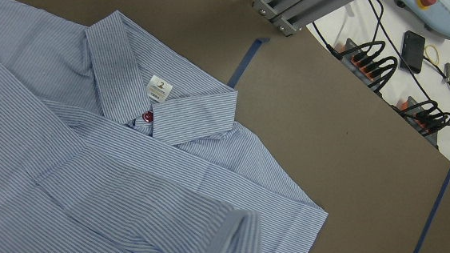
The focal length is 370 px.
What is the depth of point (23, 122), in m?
0.366
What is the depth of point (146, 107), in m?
0.413
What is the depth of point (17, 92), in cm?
36.4
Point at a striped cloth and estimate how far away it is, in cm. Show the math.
Pixel: (91, 73)
Edges: (109, 156), (200, 69)
Size in pixels = √((200 − 109)² + (156 − 69)²) = 126 px
Physical size ≈ 14.6 cm
Depth = focal length × physical size / size in pixels = 370 × 14.6 / 126 = 42.9 cm
